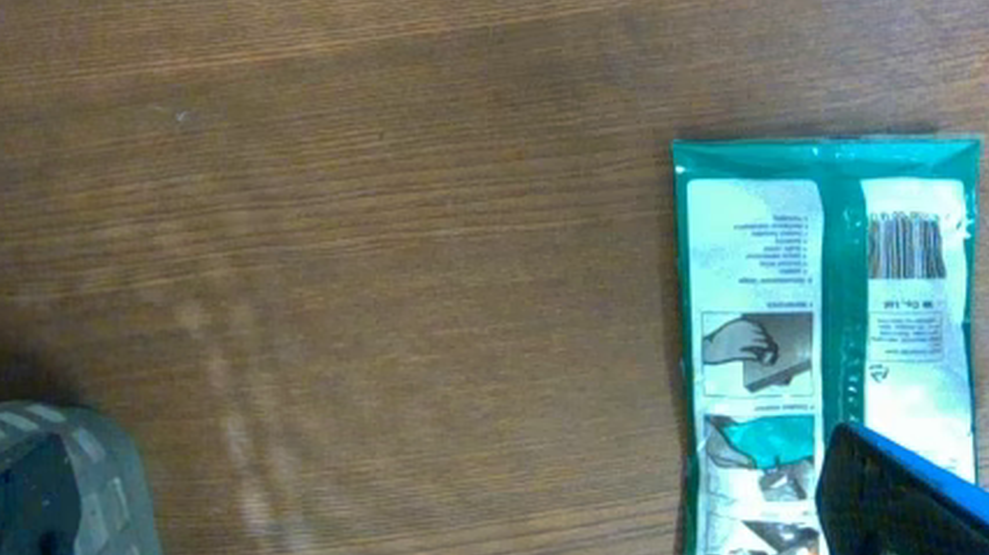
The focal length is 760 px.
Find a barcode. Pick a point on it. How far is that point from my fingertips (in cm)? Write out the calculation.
Where the fingertips would meet: pixel (446, 473), depth ≈ 9.5 cm
Barcode: pixel (906, 258), depth ≈ 34.5 cm
Forward = object depth − fingertip depth = 34.5 − 9.5 = 25.0 cm
Right of the fingertips ≈ 20.9 cm
Down from the fingertips ≈ -0.9 cm
Straight-line distance = √(forward² + right² + down²) = √(25.0² + 20.9² + (-0.9)²) = 32.6 cm
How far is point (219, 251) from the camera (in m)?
0.39
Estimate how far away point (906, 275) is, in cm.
34.5
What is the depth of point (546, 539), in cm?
36.9
